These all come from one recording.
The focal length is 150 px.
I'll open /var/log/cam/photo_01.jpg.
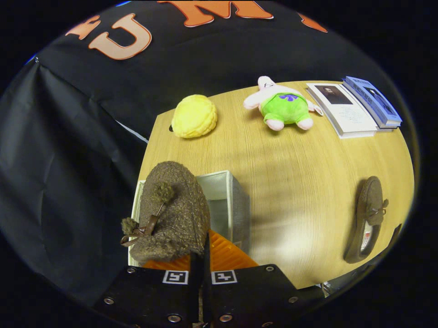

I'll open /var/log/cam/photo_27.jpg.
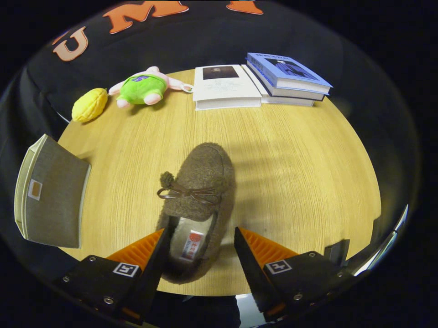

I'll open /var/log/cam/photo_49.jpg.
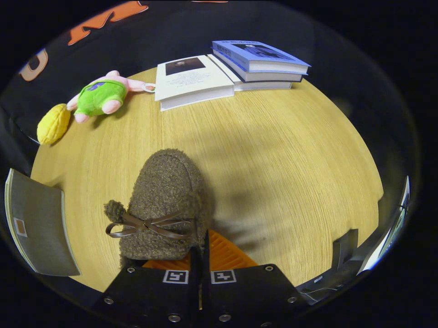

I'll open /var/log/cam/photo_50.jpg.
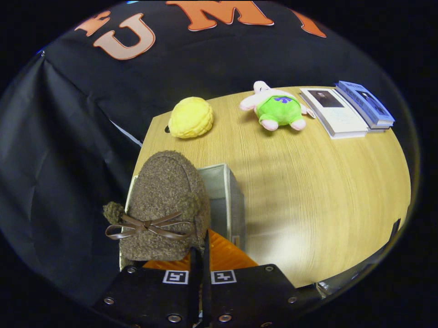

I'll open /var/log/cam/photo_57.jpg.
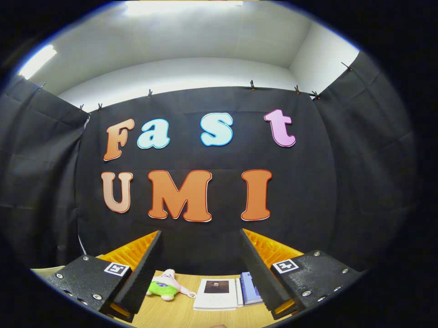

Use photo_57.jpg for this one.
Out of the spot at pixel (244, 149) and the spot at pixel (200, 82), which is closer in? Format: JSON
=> {"result": "spot at pixel (244, 149)"}
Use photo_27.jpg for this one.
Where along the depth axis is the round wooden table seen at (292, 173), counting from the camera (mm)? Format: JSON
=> {"result_mm": 252}
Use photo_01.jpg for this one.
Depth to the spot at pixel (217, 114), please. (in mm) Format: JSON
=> {"result_mm": 524}
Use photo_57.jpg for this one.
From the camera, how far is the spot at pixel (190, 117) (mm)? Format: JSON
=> {"result_mm": 841}
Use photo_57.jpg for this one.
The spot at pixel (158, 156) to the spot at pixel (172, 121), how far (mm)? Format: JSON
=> {"result_mm": 264}
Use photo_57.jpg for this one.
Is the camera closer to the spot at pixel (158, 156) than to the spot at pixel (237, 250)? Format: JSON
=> {"result": false}
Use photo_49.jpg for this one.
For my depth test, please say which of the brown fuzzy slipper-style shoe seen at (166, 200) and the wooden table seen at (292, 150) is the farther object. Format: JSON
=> {"result": "wooden table"}
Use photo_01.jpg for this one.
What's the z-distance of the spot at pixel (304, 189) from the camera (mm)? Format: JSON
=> {"result_mm": 309}
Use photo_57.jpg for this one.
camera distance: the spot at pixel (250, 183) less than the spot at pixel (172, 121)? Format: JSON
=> {"result": true}
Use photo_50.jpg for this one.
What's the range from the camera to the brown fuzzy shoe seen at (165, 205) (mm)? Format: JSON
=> {"result_mm": 119}
